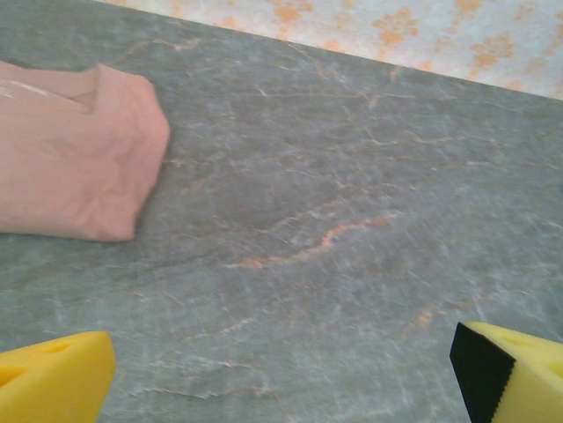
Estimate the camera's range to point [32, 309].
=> 26 cm
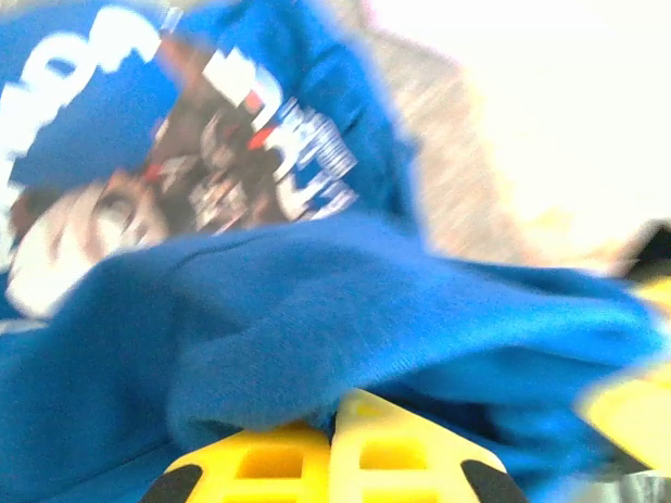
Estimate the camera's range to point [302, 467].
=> 6 cm
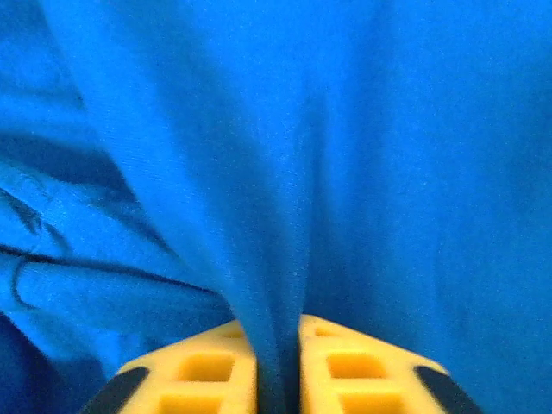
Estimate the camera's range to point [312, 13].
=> 10 cm
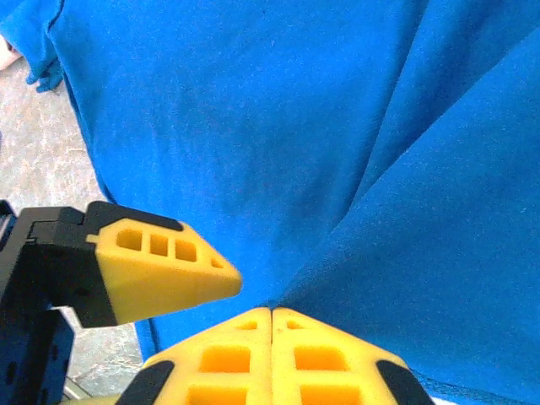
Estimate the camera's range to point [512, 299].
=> 13 cm
